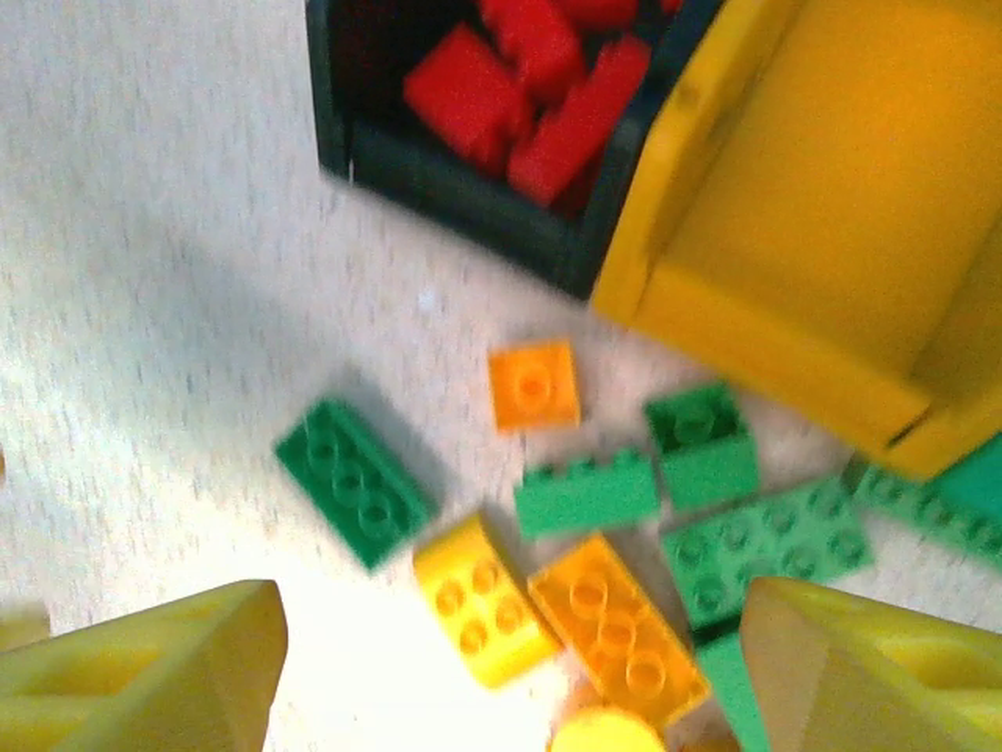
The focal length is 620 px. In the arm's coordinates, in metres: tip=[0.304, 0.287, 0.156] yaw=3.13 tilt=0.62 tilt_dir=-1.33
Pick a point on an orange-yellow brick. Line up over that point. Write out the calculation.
Orange-yellow brick: at (611, 619)
Going straight down, the gripper lands at: (574, 531)
Error right in the picture: about 0.011 m
Error up in the picture: about -0.031 m
Picture right, in the arm's axes = (cos(yaw), sin(yaw)) = (cos(3.13), sin(3.13)) = (-1.000, 0.012)
Picture up, in the arm's axes = (-sin(yaw), cos(yaw)) = (-0.012, -1.000)
Move = error right * picture right + error up * picture up = 0.011 * (-1.000, 0.012) + (-0.031) * (-0.012, -1.000) = (-0.011, 0.031) m
Goal = tip + move = (0.304, 0.287) + (-0.011, 0.031) = (0.293, 0.318) m
Distance to move = sqrt((-0.011)^2 + 0.031^2) = 0.033 m
Lined up to begin with (within 0.02 m)? 0.033 >= 0.02, so no
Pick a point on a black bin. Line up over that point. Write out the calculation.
Black bin: at (454, 191)
Going straight down, the gripper lands at: (574, 531)
Error right in the picture: about -0.037 m
Error up in the picture: about 0.119 m
Picture right, in the arm's axes = (cos(yaw), sin(yaw)) = (cos(3.13), sin(3.13)) = (-1.000, 0.012)
Picture up, in the arm's axes = (-sin(yaw), cos(yaw)) = (-0.012, -1.000)
Move = error right * picture right + error up * picture up = -0.037 * (-1.000, 0.012) + 0.119 * (-0.012, -1.000) = (0.036, -0.119) m
Goal = tip + move = (0.304, 0.287) + (0.036, -0.119) = (0.340, 0.168) m
Distance to move = sqrt(0.036^2 + (-0.119)^2) = 0.124 m
Lined up to begin with (within 0.02 m)? 0.124 >= 0.02, so no
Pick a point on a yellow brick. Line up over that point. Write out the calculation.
Yellow brick: at (486, 603)
Going straight down, the gripper lands at: (574, 531)
Error right in the picture: about -0.034 m
Error up in the picture: about -0.027 m
Picture right, in the arm's axes = (cos(yaw), sin(yaw)) = (cos(3.13), sin(3.13)) = (-1.000, 0.012)
Picture up, in the arm's axes = (-sin(yaw), cos(yaw)) = (-0.012, -1.000)
Move = error right * picture right + error up * picture up = -0.034 * (-1.000, 0.012) + (-0.027) * (-0.012, -1.000) = (0.034, 0.027) m
Goal = tip + move = (0.304, 0.287) + (0.034, 0.027) = (0.338, 0.314) m
Distance to move = sqrt(0.034^2 + 0.027^2) = 0.043 m
Lined up to begin with (within 0.02 m)? 0.043 >= 0.02, so no
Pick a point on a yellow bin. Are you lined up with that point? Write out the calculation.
Yellow bin: at (814, 204)
Going straight down, the gripper lands at: (574, 531)
Error right in the picture: about 0.093 m
Error up in the picture: about 0.118 m
Picture right, in the arm's axes = (cos(yaw), sin(yaw)) = (cos(3.13), sin(3.13)) = (-1.000, 0.012)
Picture up, in the arm's axes = (-sin(yaw), cos(yaw)) = (-0.012, -1.000)
Move = error right * picture right + error up * picture up = 0.093 * (-1.000, 0.012) + 0.118 * (-0.012, -1.000) = (-0.094, -0.117) m
Goal = tip + move = (0.304, 0.287) + (-0.094, -0.117) = (0.210, 0.170) m
Distance to move = sqrt((-0.094)^2 + (-0.117)^2) = 0.150 m
Lined up (within 0.02 m)? 0.150 >= 0.02, so no
